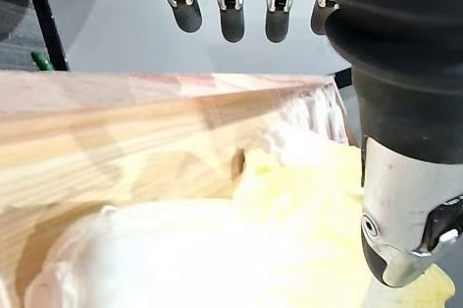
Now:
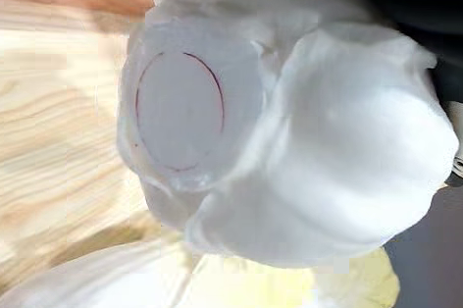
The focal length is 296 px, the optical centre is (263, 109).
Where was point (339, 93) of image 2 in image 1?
out of view
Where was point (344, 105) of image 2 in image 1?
out of view
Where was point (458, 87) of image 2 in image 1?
on the gripper
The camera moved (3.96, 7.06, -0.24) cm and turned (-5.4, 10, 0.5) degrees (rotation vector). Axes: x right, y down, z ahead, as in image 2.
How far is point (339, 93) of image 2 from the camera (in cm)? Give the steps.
Same point in image 1: out of view, so can't triangulate
Estimated depth ~ 6.5 cm
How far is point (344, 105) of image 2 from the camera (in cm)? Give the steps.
Same point in image 1: out of view, so can't triangulate
Estimated depth ~ 6.5 cm
